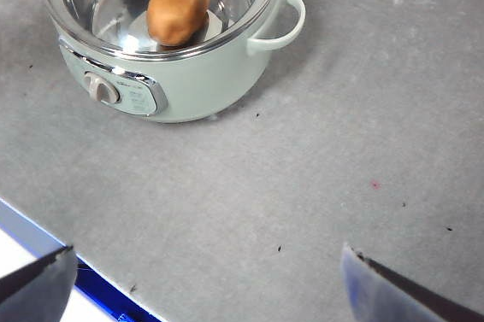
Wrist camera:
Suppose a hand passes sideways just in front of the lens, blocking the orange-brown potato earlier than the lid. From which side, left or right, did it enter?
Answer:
right
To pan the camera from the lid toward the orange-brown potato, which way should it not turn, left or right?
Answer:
left
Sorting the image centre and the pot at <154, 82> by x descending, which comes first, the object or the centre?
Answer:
the centre
